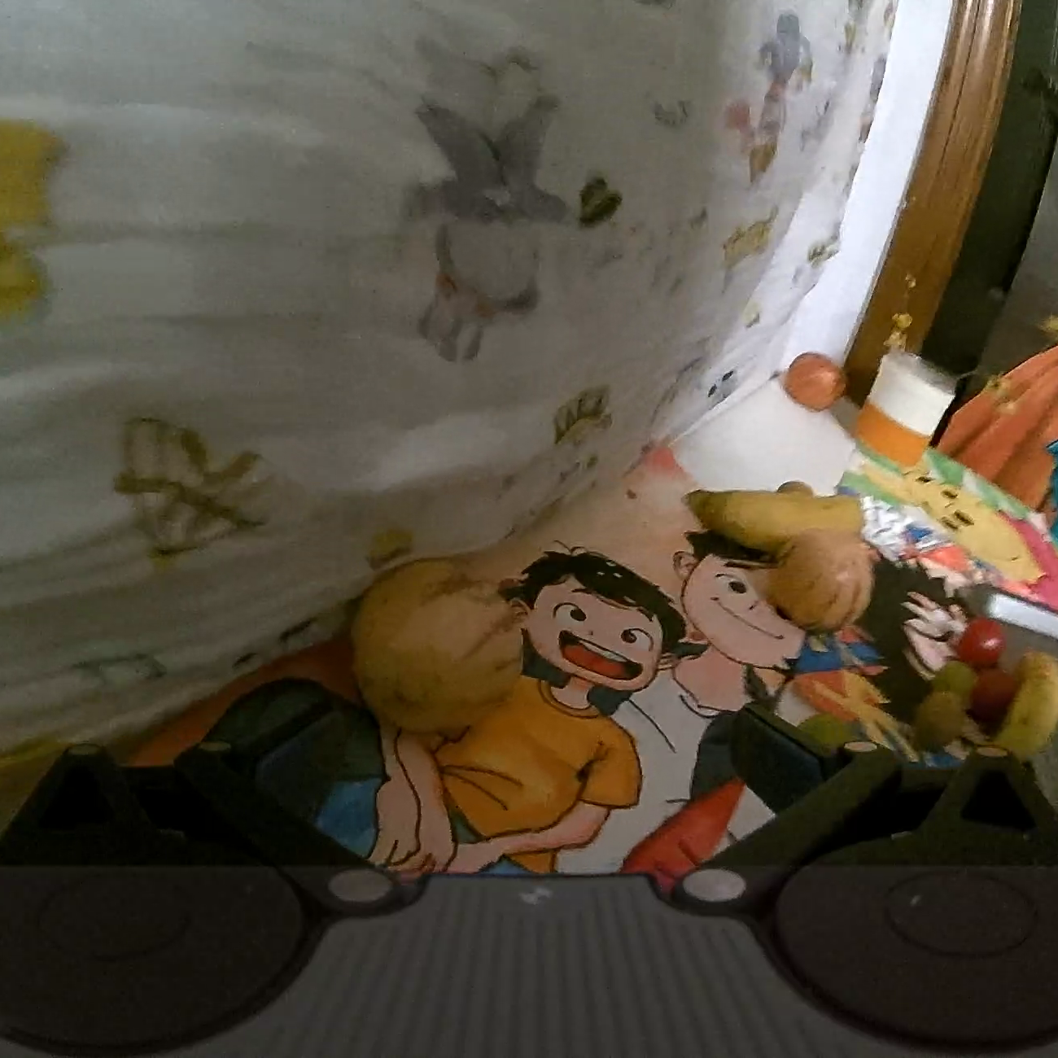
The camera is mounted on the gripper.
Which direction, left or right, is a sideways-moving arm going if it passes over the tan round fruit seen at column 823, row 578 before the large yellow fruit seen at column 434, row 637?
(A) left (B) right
A

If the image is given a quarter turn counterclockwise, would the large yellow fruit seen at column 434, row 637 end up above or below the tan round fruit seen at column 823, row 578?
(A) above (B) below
B

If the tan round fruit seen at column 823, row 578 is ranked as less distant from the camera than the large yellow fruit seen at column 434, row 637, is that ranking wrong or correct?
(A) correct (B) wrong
B

